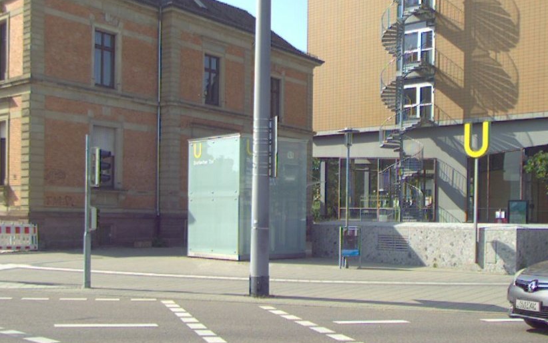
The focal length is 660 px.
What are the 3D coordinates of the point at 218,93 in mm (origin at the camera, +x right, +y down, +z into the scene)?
(-2862, -3780, 33915)

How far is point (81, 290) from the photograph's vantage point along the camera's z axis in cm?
1446

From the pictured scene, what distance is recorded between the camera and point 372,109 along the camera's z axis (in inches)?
1902

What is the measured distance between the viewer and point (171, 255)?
24.6 metres

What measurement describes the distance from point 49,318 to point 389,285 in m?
8.88

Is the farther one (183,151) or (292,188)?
(183,151)

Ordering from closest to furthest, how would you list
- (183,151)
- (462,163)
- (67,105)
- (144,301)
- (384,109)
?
(144,301) < (67,105) < (183,151) < (462,163) < (384,109)

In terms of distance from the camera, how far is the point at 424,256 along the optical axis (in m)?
22.1

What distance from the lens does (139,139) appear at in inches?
1191

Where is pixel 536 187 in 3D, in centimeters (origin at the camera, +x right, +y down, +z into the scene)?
(1672, 105, 4385)

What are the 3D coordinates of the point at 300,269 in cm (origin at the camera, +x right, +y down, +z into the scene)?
(75, 277, 1950)

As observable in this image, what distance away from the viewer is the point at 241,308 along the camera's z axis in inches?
482

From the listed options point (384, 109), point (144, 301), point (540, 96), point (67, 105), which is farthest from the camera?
point (384, 109)

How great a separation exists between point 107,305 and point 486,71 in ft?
120

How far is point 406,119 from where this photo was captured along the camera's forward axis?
1757 inches

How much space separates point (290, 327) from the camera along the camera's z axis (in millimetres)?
9743

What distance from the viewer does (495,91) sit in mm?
43155

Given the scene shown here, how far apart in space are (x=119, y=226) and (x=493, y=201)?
93.7ft

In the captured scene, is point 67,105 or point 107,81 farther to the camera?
point 107,81

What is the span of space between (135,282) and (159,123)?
1608cm

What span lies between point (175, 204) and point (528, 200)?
20876 mm

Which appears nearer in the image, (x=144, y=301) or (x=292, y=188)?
(x=144, y=301)

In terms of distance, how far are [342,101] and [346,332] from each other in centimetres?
4105
